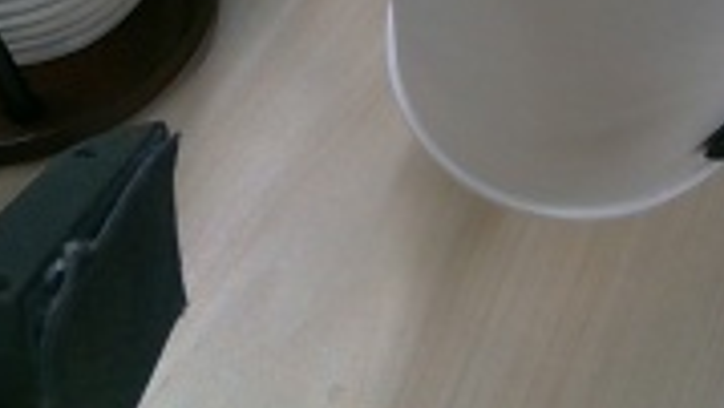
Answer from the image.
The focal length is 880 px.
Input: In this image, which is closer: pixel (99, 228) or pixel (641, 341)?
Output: pixel (99, 228)
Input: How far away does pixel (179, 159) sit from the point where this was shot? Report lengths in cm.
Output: 21.5
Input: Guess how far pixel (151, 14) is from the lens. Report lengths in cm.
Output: 21.8
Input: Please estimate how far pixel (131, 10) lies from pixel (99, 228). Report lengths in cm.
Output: 14.8
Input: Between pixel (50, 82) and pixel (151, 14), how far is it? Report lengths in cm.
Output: 3.0
